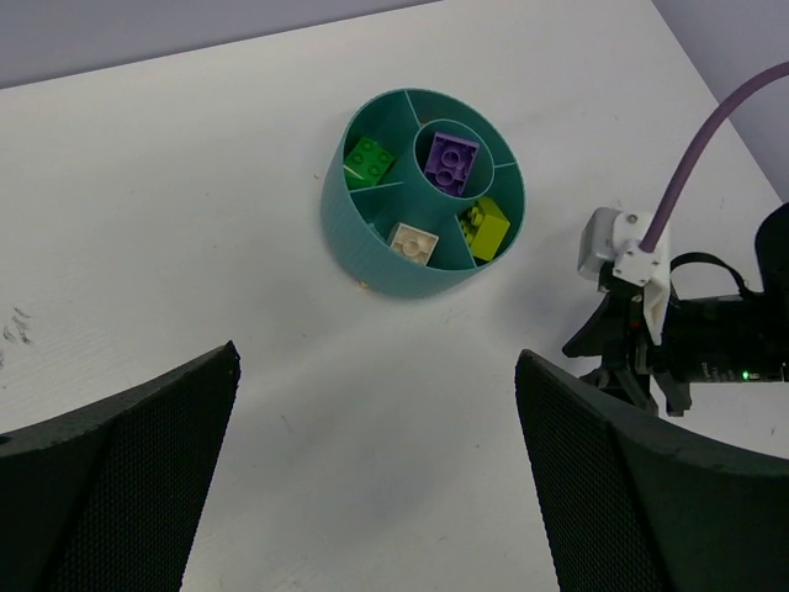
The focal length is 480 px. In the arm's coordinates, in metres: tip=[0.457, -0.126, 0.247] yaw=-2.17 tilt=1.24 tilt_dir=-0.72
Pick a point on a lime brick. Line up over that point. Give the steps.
Lime brick: at (485, 226)
Going straight down, the gripper lands at: (281, 420)
Offset right in the image ≈ 0.116 m
Offset up in the image ≈ 0.129 m
Image right, in the arm's axes = (cos(yaw), sin(yaw)) = (cos(-2.17), sin(-2.17)) = (-0.564, -0.826)
Image up, in the arm's axes = (-sin(yaw), cos(yaw)) = (0.826, -0.564)
Move = offset right × image right + offset up × image up = 0.116 × (-0.564, -0.826) + 0.129 × (0.826, -0.564) = (0.041, -0.169) m
Target = tip + move = (0.457, -0.126) + (0.041, -0.169) = (0.498, -0.295) m
Length of the move = √(0.041² + (-0.169)²) = 0.174 m
Lined up to begin with (within 0.02 m)? 0.174 ≥ 0.02, so no
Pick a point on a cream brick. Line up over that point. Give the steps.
Cream brick: at (412, 242)
Going straight down, the gripper lands at: (281, 420)
Offset right in the image ≈ 0.076 m
Offset up in the image ≈ 0.127 m
Image right, in the arm's axes = (cos(yaw), sin(yaw)) = (cos(-2.17), sin(-2.17)) = (-0.564, -0.826)
Image up, in the arm's axes = (-sin(yaw), cos(yaw)) = (0.826, -0.564)
Move = offset right × image right + offset up × image up = 0.076 × (-0.564, -0.826) + 0.127 × (0.826, -0.564) = (0.062, -0.134) m
Target = tip + move = (0.457, -0.126) + (0.062, -0.134) = (0.519, -0.260) m
Length of the move = √(0.062² + (-0.134)²) = 0.148 m
Lined up to begin with (within 0.02 m)? 0.148 ≥ 0.02, so no
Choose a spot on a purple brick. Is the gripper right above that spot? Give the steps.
Purple brick: at (451, 160)
Going straight down, the gripper lands at: (281, 420)
Offset right in the image ≈ 0.090 m
Offset up in the image ≈ 0.174 m
Image right, in the arm's axes = (cos(yaw), sin(yaw)) = (cos(-2.17), sin(-2.17)) = (-0.564, -0.826)
Image up, in the arm's axes = (-sin(yaw), cos(yaw)) = (0.826, -0.564)
Move = offset right × image right + offset up × image up = 0.090 × (-0.564, -0.826) + 0.174 × (0.826, -0.564) = (0.093, -0.172) m
Target = tip + move = (0.457, -0.126) + (0.093, -0.172) = (0.550, -0.298) m
Length of the move = √(0.093² + (-0.172)²) = 0.196 m
Lined up (within 0.02 m)? 0.196 ≥ 0.02, so no
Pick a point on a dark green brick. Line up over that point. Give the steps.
Dark green brick: at (369, 160)
Going straight down, the gripper lands at: (281, 420)
Offset right in the image ≈ 0.044 m
Offset up in the image ≈ 0.200 m
Image right, in the arm's axes = (cos(yaw), sin(yaw)) = (cos(-2.17), sin(-2.17)) = (-0.564, -0.826)
Image up, in the arm's axes = (-sin(yaw), cos(yaw)) = (0.826, -0.564)
Move = offset right × image right + offset up × image up = 0.044 × (-0.564, -0.826) + 0.200 × (0.826, -0.564) = (0.140, -0.149) m
Target = tip + move = (0.457, -0.126) + (0.140, -0.149) = (0.597, -0.275) m
Length of the move = √(0.140² + (-0.149)²) = 0.204 m
Lined up to begin with (within 0.02 m)? 0.204 ≥ 0.02, so no
